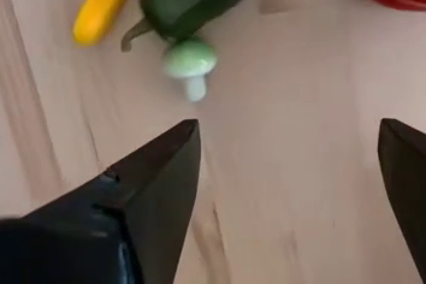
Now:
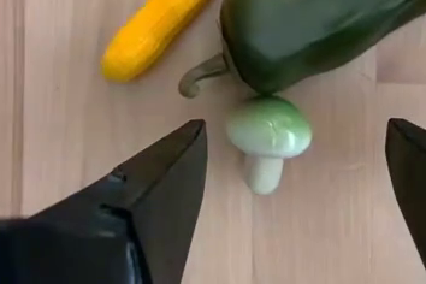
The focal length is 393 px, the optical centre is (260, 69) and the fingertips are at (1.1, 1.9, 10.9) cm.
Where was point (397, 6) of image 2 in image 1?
out of view
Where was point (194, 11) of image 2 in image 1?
out of view
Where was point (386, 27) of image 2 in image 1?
out of view
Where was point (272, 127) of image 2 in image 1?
[190, 60]
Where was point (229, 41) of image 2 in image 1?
[145, 11]
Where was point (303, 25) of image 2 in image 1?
out of view
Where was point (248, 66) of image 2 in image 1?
[159, 26]
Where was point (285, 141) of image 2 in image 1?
[201, 65]
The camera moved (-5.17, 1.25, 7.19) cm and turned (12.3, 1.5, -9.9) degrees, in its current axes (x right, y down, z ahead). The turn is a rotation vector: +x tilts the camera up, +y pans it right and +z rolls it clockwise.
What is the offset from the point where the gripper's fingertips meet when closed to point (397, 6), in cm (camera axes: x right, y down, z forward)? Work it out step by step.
In image 1: out of view, so can't triangulate
Estimated depth ≈ 13.1 cm
Right of the camera = (x − centre x) × depth / focal length = (397 − 260) × 13.1 / 393 = 4.6 cm
Down from the camera = (y − centre y) × depth / focal length = (6 − 69) × 13.1 / 393 = -2.1 cm
Offset = (right, down, depth) − fingertips = (4.6, -2.1, 13.1) − (1.1, 1.9, 10.9) = (3.5, -4.0, 2.2) cm
Is that point where the fingertips would close? no
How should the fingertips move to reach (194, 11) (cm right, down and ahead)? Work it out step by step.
In image 1: out of view, so can't triangulate
Estimated depth ≈ 15.0 cm
Right of the camera = (x − centre x) × depth / focal length = (194 − 260) × 15.0 / 393 = -2.5 cm
Down from the camera = (y − centre y) × depth / focal length = (11 − 69) × 15.0 / 393 = -2.2 cm
Offset = (right, down, depth) − fingertips = (-2.5, -2.2, 15.0) − (1.1, 1.9, 10.9) = (-3.6, -4.1, 4.1) cm
Is that point where the fingertips would close? no
